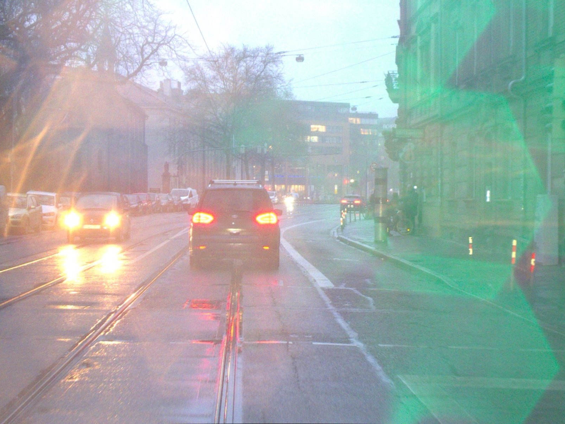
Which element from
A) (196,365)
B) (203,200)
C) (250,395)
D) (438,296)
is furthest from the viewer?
(203,200)

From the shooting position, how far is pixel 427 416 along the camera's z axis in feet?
27.5

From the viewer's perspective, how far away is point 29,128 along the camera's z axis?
66838 mm

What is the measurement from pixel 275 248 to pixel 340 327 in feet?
31.4

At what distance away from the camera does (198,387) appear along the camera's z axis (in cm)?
935

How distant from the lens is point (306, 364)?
10.9 metres

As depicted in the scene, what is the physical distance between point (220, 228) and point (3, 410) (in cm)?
1536

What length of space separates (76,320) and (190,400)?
18.5 ft

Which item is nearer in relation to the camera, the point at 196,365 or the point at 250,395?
the point at 250,395

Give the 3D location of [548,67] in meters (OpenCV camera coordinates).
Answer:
(2.74, -1.48, 12.53)

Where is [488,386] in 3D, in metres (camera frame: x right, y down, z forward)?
(1.71, 1.43, 10.02)

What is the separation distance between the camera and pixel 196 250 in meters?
23.8

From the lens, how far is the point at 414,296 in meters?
19.4

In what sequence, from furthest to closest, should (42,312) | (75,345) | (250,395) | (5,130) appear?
(5,130) > (42,312) > (75,345) > (250,395)

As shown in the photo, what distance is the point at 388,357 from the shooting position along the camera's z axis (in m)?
11.6

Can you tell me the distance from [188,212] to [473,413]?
15490mm

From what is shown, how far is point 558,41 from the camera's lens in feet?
40.8

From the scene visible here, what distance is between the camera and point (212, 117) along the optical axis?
77.1 ft

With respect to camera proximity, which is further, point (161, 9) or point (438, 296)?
point (161, 9)

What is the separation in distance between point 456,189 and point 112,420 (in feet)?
107

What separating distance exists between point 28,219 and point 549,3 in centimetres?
3373

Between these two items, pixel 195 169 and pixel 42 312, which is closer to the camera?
pixel 42 312

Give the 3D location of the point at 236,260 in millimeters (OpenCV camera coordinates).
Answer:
(-911, 947, 23918)
